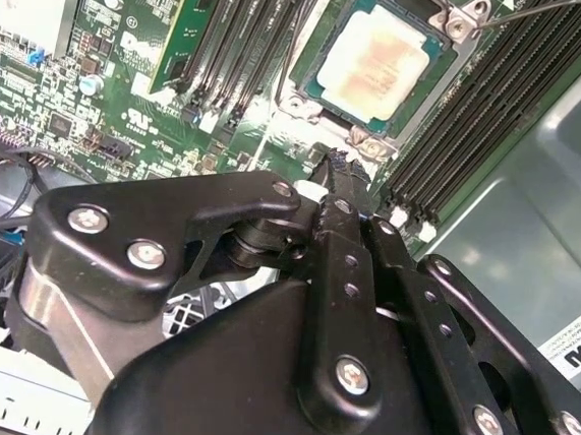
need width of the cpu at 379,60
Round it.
A grasp on the cpu at 379,60 requires a jaw opening of about 4 cm.

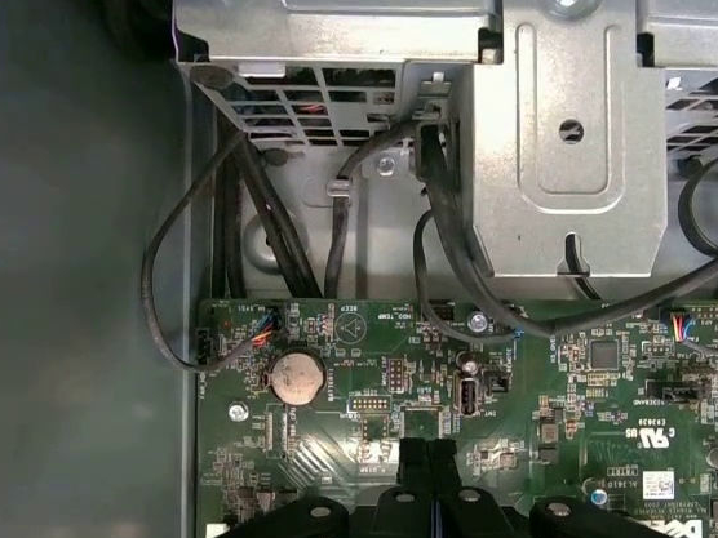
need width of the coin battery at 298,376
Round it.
A grasp on the coin battery at 298,376 requires a jaw opening of about 2 cm.

